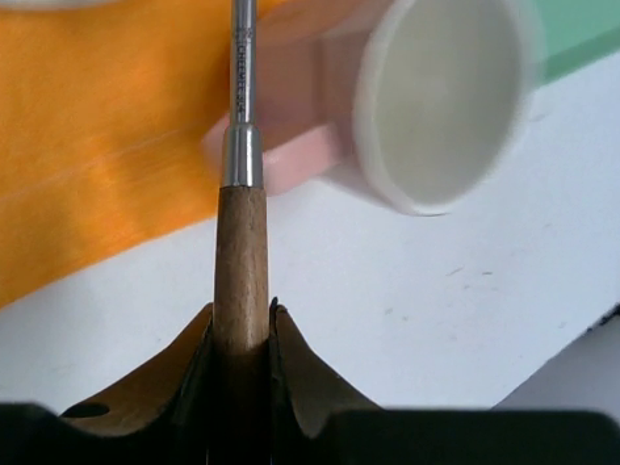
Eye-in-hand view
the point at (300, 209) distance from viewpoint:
30 centimeters
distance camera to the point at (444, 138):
20 centimeters
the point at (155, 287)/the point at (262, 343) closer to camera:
The point at (262, 343)
